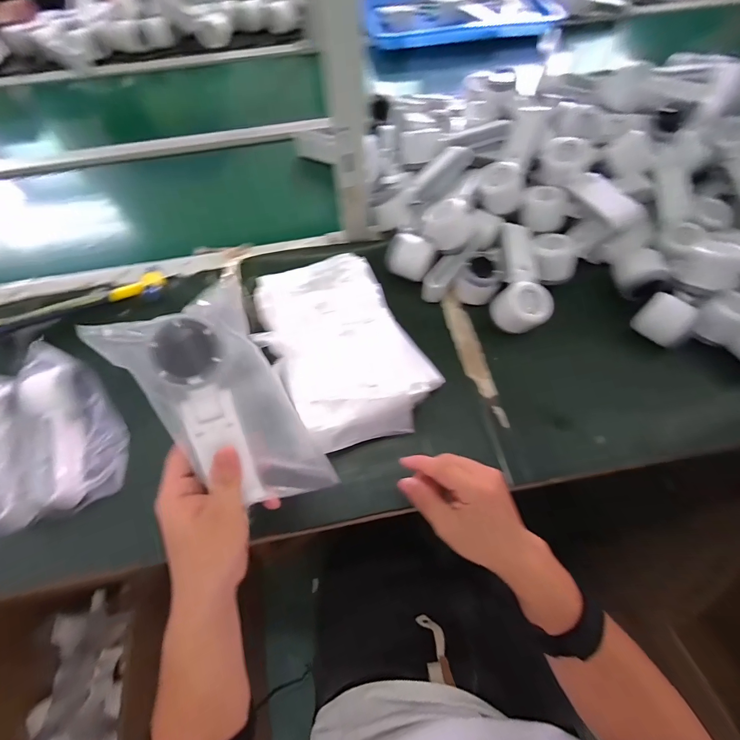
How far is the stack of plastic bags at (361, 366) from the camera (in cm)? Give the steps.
Endpoints: (287, 271), (395, 435)
Real span ≈ 25.2 cm
Apparent span = √((395 − 287)² + (435 − 271)²) = 196 px
Focal length ≈ 370 px
Depth = focal length × real span / apparent span = 370 × 25.2 / 196 = 47.6 cm
